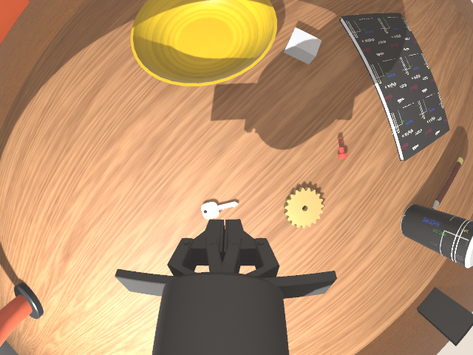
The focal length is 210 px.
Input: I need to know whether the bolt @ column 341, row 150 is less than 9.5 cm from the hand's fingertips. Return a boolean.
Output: False
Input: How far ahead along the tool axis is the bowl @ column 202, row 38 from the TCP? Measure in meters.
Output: 0.177 m.
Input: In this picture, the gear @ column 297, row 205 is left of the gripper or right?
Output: Right.
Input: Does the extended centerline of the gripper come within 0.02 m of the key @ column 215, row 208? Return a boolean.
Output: False
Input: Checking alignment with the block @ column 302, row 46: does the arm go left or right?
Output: Right.
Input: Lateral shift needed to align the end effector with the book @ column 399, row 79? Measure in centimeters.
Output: 24.0 cm to the right.
